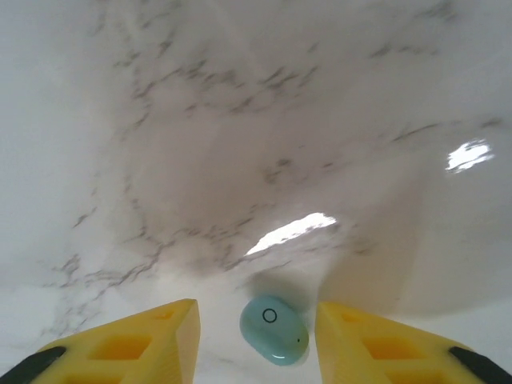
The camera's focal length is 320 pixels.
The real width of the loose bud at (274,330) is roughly 2.3 cm.
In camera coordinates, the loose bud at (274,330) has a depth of 9.4 cm.
